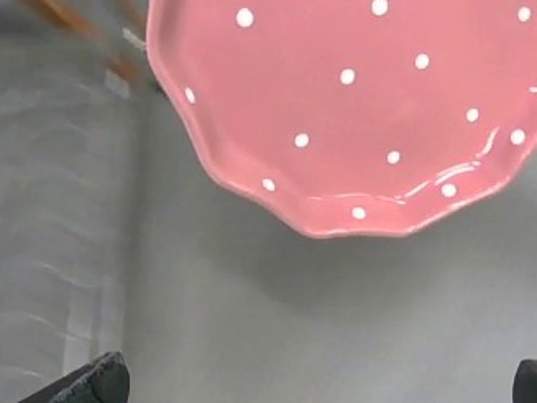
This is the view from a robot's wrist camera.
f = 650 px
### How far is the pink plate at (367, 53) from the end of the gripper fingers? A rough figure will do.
18 centimeters

